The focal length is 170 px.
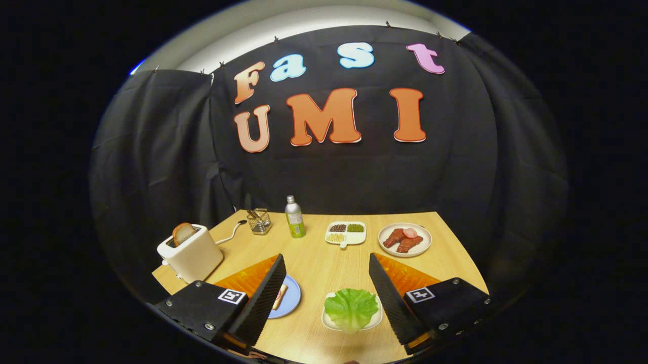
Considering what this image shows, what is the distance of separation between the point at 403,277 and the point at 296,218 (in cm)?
56.8

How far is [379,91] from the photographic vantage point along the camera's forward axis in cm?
63.3

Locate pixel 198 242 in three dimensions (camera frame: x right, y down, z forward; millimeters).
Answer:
(-421, 201, 386)

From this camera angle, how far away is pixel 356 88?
65.5 cm

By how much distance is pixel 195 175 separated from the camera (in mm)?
952

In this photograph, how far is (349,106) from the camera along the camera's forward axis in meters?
0.698

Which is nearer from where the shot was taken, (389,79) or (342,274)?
(342,274)

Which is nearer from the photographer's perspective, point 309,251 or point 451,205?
point 309,251

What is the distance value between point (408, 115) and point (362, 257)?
0.716 m

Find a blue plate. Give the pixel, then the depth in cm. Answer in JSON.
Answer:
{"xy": [291, 298], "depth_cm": 33.5}

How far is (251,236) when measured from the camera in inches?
26.54

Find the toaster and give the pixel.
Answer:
(190,253)

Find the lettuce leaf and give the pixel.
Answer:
[351,308]

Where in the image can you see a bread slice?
(183,233)

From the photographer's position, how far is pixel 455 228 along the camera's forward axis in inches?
28.63

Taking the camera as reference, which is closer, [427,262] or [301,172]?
[427,262]

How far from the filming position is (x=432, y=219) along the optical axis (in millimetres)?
634

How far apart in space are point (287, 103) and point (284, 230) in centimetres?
76.0

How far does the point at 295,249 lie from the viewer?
57.6 cm

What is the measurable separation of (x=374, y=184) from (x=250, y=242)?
2.162 ft

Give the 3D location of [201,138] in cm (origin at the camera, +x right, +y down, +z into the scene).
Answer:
(-98.8, -44.6, 95.5)
